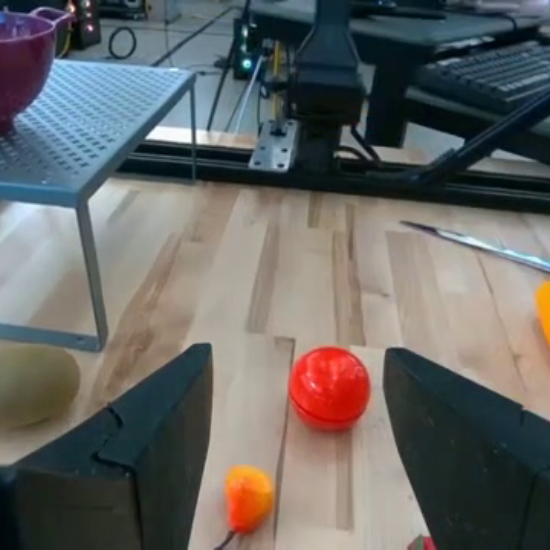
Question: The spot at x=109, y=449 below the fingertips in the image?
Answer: Yes.

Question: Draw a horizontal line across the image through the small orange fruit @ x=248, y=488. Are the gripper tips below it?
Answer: No.

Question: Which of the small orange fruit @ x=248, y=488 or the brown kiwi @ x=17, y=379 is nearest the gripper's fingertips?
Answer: The small orange fruit.

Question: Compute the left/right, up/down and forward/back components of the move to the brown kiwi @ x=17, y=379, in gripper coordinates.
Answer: 15.5 cm to the left, 10.4 cm down and 16.3 cm forward.

